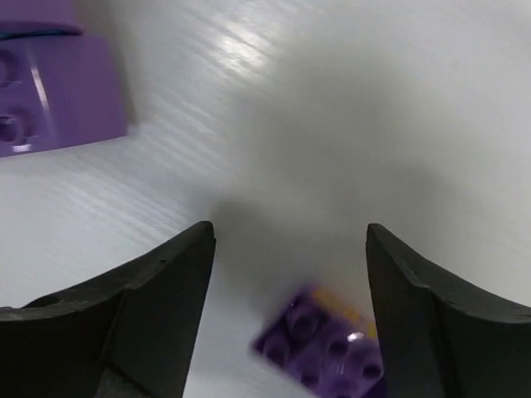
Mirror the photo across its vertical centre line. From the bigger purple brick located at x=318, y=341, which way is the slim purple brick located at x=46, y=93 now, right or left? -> right
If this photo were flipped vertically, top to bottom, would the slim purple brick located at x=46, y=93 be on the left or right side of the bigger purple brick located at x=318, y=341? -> left
